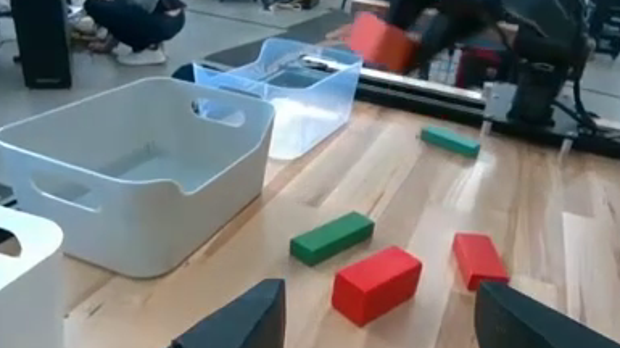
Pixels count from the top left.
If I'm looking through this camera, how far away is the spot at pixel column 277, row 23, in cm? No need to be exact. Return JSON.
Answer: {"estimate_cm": 480}
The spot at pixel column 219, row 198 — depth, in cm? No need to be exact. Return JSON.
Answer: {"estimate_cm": 41}
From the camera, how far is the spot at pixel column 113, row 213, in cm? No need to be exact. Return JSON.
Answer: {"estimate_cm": 34}
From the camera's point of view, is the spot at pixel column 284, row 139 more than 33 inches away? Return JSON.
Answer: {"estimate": false}
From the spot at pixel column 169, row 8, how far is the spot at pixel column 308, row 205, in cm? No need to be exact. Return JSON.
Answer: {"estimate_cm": 335}
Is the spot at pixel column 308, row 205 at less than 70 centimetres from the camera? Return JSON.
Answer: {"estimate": true}
